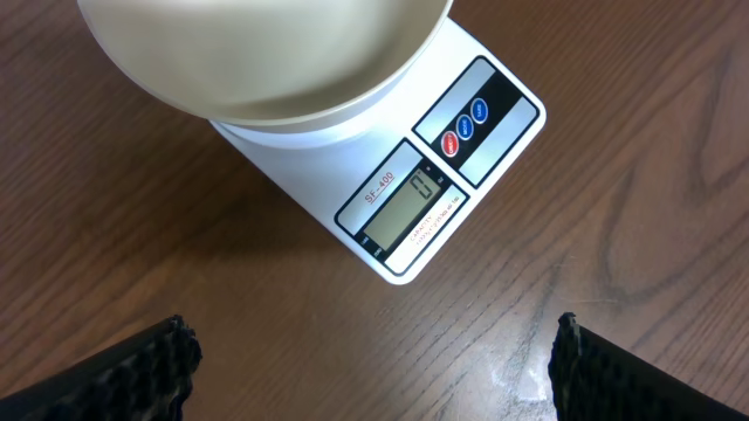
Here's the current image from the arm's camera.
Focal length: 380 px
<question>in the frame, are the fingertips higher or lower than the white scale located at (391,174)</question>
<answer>lower</answer>
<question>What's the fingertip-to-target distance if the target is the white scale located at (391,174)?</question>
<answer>0.150 m</answer>
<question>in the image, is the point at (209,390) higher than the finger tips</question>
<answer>no</answer>
